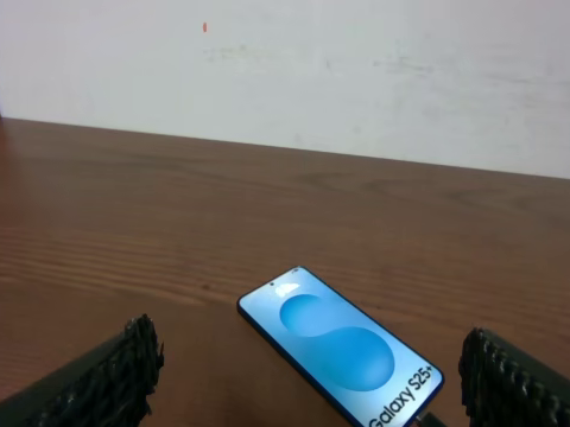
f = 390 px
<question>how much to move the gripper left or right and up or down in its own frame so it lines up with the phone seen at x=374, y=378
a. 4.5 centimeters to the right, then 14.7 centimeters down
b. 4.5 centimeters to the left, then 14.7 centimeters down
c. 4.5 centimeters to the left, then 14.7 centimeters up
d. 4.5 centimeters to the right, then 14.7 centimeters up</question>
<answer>a.</answer>
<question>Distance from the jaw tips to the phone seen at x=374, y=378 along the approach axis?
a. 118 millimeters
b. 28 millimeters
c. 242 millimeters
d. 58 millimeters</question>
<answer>a.</answer>
